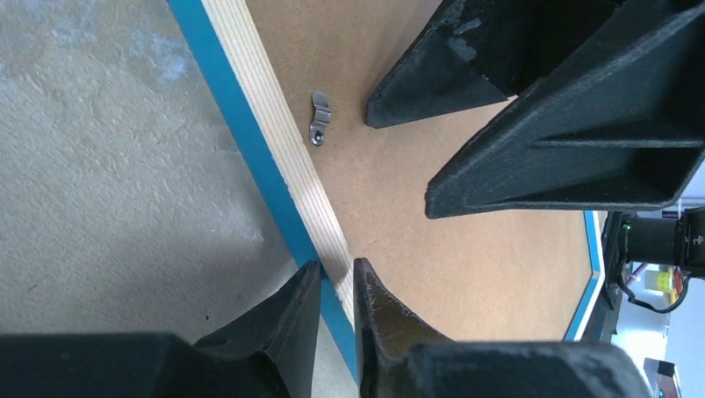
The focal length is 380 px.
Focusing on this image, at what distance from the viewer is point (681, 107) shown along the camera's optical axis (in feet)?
0.351

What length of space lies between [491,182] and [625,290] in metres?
0.500

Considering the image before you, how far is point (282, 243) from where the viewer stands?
15.5cm

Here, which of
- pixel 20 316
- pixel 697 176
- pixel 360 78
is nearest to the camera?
pixel 20 316

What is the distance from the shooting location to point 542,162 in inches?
4.53

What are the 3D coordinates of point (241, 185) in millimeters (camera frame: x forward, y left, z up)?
(143, 42, 5)

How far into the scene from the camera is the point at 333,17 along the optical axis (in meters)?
0.167

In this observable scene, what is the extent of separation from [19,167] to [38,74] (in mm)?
25

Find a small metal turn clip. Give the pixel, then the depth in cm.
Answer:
(319, 120), 16.0 cm

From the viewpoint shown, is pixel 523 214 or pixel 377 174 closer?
pixel 377 174

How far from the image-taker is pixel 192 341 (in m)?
0.131

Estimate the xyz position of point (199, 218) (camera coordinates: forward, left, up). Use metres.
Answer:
(0.132, 0.053, -0.007)

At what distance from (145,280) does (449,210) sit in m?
0.099

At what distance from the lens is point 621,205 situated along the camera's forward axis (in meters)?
0.120

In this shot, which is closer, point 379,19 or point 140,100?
point 140,100

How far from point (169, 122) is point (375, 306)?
0.293 feet

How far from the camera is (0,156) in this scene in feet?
0.319

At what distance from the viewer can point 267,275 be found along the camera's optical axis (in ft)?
0.494
